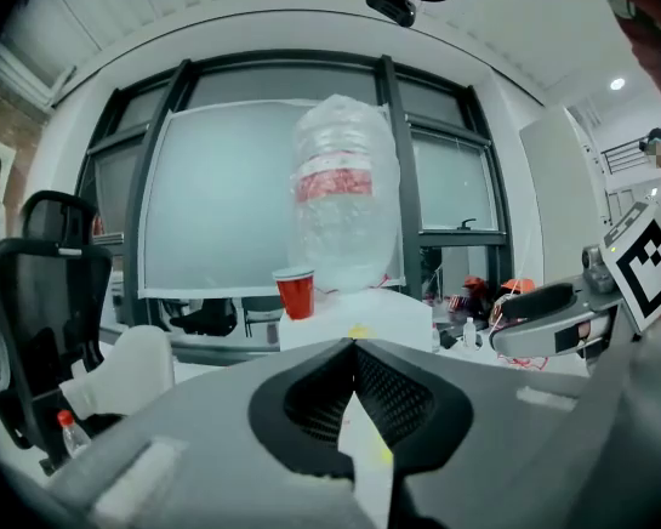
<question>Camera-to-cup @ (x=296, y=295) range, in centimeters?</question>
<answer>29.8</answer>
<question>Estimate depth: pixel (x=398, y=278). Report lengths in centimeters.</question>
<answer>103.3</answer>
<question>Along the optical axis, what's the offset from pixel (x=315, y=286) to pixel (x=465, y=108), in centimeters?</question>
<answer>70.6</answer>
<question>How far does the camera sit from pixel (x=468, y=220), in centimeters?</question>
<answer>98.4</answer>
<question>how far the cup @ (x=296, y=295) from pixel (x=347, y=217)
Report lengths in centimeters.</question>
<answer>17.4</answer>
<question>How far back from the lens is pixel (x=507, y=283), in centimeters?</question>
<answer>97.2</answer>
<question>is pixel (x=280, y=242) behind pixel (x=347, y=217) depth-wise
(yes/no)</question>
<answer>Yes</answer>
